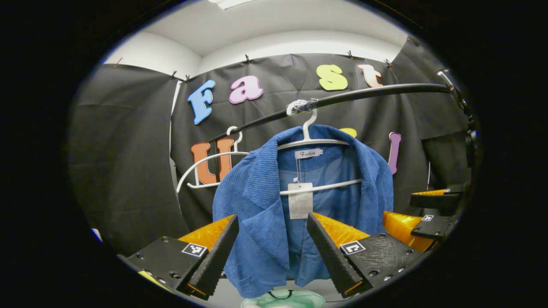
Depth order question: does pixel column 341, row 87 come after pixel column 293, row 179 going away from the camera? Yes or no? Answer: yes
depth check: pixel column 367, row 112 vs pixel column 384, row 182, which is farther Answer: pixel column 367, row 112
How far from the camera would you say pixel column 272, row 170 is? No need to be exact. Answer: ~21 centimetres
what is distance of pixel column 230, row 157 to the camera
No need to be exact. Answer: ~71 centimetres
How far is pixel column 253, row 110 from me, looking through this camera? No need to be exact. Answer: ~71 centimetres
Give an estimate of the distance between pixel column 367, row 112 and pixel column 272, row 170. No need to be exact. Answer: ~71 centimetres
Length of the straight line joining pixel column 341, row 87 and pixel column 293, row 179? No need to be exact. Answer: ~72 centimetres
